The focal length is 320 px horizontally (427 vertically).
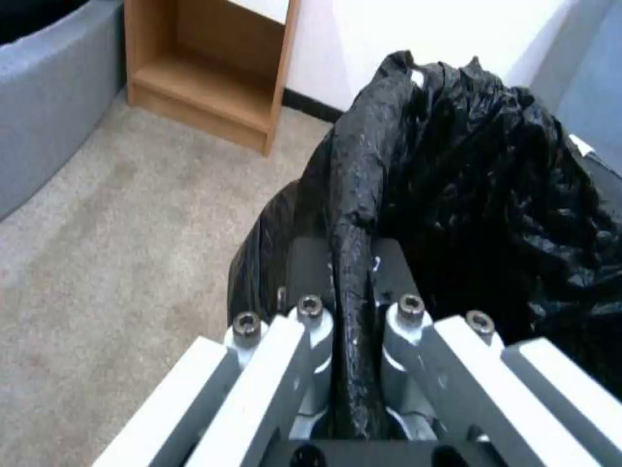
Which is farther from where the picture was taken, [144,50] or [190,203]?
[144,50]

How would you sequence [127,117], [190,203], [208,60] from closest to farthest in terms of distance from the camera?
[190,203] → [127,117] → [208,60]

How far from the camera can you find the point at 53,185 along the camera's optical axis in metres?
0.613

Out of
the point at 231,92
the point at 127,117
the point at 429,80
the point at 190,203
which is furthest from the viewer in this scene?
the point at 231,92

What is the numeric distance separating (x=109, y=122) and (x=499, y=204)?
87.6 centimetres

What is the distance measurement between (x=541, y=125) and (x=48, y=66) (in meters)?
0.735

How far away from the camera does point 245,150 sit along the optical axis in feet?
2.960

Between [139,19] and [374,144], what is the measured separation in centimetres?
90.9

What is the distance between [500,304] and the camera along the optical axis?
22.5 cm

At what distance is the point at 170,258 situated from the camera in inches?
23.41

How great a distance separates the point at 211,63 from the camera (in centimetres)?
102.5

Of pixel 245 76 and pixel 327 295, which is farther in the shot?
pixel 245 76

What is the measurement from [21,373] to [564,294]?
1.942 ft

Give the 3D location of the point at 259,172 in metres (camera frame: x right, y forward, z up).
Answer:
(-0.137, 0.855, 0.118)

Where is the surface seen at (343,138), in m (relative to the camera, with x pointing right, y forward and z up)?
(0.012, 0.117, 0.026)

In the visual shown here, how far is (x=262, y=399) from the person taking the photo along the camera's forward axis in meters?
0.061

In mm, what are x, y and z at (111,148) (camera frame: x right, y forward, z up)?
(-461, 730, 144)

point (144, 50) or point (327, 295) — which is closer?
point (327, 295)

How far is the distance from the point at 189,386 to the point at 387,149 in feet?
0.298

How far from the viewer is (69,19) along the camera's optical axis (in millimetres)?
638

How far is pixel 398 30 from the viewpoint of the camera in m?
1.042

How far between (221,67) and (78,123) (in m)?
0.470

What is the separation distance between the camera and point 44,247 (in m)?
0.528
